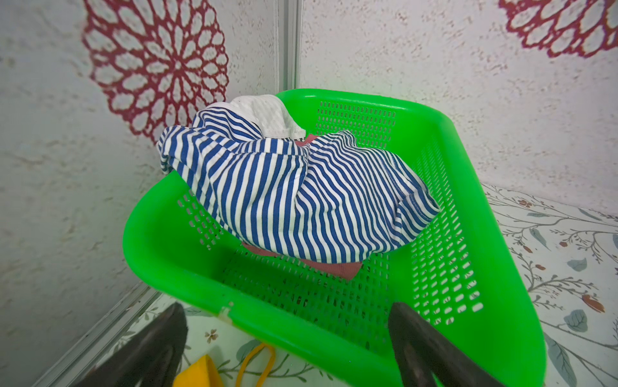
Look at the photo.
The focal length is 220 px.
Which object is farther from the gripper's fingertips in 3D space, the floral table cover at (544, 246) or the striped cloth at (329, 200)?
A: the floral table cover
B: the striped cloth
A
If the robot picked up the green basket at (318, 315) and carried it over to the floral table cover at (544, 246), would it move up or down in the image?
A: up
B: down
A
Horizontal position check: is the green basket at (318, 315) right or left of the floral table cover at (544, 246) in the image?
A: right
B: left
B
